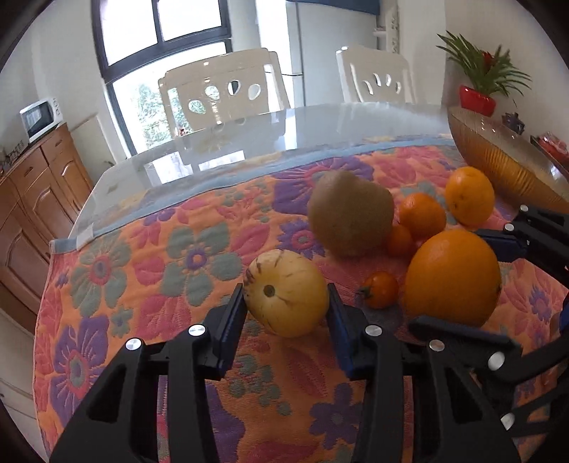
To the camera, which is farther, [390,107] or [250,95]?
[250,95]

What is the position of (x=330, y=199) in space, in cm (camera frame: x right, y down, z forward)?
(2.8, -2.2, 13.3)

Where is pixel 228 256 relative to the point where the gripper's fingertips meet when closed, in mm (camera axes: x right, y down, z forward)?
(-43, -18, 31)

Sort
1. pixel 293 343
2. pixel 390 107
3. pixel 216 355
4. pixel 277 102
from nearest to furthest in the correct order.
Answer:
pixel 216 355, pixel 293 343, pixel 390 107, pixel 277 102

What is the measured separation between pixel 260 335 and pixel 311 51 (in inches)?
45.71

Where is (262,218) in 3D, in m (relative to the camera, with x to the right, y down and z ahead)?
(-0.019, -0.014, 0.187)

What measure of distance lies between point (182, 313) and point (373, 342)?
0.392ft

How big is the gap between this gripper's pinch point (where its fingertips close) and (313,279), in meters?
0.038

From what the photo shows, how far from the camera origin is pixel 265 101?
0.573 m

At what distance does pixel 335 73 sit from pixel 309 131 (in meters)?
0.872

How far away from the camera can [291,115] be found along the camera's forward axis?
16.30 inches

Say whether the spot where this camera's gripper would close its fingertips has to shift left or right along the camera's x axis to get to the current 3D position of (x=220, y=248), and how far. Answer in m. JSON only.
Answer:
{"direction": "left", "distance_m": 0.051}

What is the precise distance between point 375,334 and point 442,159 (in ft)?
0.942

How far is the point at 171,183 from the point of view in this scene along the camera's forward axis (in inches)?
10.47

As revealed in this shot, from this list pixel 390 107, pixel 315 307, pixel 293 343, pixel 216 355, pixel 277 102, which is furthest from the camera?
pixel 277 102

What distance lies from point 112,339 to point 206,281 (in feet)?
0.304

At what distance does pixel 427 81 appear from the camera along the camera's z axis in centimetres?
55.7

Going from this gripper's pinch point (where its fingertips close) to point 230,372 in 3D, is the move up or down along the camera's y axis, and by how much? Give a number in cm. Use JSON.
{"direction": "down", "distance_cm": 4.2}

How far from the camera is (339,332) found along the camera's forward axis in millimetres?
83

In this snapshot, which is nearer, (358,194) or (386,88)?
(358,194)

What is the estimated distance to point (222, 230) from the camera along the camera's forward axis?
18.0 cm

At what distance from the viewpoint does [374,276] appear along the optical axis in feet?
0.398

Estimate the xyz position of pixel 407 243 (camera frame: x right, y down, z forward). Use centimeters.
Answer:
(8.6, 0.5, 13.7)

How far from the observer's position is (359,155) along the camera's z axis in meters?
0.246

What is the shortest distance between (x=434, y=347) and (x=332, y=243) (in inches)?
3.54

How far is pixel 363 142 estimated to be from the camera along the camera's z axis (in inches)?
11.72
